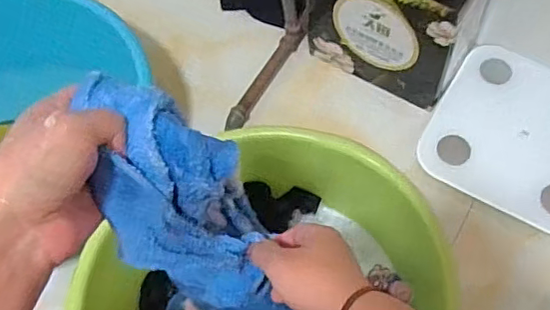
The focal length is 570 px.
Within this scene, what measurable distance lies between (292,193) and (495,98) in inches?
15.16

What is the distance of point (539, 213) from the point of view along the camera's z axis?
0.825m

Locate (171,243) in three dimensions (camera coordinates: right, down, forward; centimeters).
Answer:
(-6.7, 5.9, 38.9)

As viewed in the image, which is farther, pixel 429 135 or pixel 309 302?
pixel 429 135

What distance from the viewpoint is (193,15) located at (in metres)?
1.075

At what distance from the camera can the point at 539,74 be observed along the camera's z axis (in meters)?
0.943

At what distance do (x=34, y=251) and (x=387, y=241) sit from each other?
1.921 feet

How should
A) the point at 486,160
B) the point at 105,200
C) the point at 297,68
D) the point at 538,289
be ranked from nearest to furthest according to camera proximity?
the point at 105,200, the point at 538,289, the point at 486,160, the point at 297,68

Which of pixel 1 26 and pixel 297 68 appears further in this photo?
pixel 297 68

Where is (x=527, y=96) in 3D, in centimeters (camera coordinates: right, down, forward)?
(43.1, -10.0, 92.7)

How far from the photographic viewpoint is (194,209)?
1.322 ft

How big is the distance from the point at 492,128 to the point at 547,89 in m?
0.131

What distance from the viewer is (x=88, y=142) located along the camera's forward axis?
1.064 ft

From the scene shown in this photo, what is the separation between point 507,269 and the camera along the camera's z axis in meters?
0.822

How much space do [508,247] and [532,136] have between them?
0.196 meters

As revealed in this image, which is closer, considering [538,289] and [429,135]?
[538,289]

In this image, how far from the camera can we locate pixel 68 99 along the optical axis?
36.3cm

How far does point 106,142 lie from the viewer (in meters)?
0.338

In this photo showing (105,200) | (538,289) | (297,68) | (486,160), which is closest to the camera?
(105,200)

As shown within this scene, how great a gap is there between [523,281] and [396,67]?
385mm

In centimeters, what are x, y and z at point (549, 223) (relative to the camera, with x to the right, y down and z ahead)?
(41.5, 10.3, 81.1)

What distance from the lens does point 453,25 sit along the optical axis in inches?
30.08
